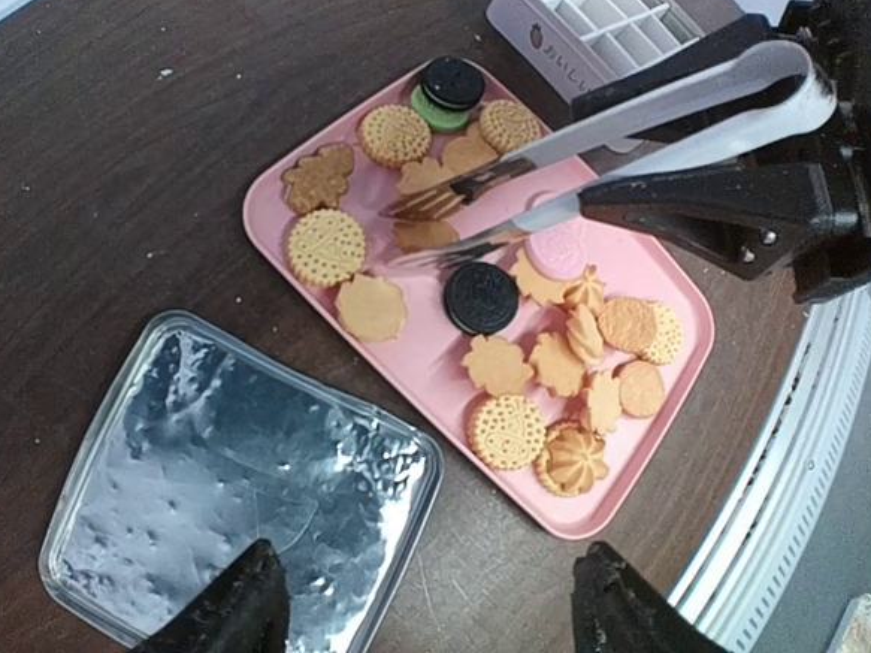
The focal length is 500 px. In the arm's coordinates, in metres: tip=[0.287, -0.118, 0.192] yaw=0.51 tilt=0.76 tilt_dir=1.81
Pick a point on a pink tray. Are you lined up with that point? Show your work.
Pink tray: pixel (275, 227)
Going straight down, the gripper lands at: (351, 500)
Offset right in the image: about -0.052 m
Offset up in the image: about 0.155 m
Image right, in the arm's axes = (cos(yaw), sin(yaw)) = (cos(0.51), sin(0.51)) = (0.873, 0.488)
Image up, in the arm's axes = (-sin(yaw), cos(yaw)) = (-0.488, 0.873)
Move = offset right * image right + offset up * image up = -0.052 * (0.873, 0.488) + 0.155 * (-0.488, 0.873) = (-0.121, 0.110) m
Target = tip + move = (0.287, -0.118) + (-0.121, 0.110) = (0.166, -0.008) m
Distance to move = sqrt((-0.121)^2 + 0.110^2) = 0.164 m
Lined up (within 0.02 m)? 0.164 >= 0.02, so no
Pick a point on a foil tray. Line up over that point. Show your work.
Foil tray: pixel (233, 489)
Going straight down, the gripper lands at: (351, 500)
Offset right in the image: about -0.065 m
Offset up in the image: about 0.003 m
Image right, in the arm's axes = (cos(yaw), sin(yaw)) = (cos(0.51), sin(0.51)) = (0.873, 0.488)
Image up, in the arm's axes = (-sin(yaw), cos(yaw)) = (-0.488, 0.873)
Move = offset right * image right + offset up * image up = -0.065 * (0.873, 0.488) + 0.003 * (-0.488, 0.873) = (-0.058, -0.029) m
Target = tip + move = (0.287, -0.118) + (-0.058, -0.029) = (0.229, -0.147) m
Distance to move = sqrt((-0.058)^2 + (-0.029)^2) = 0.065 m
Lined up before moving (within 0.02 m)? 0.065 >= 0.02, so no
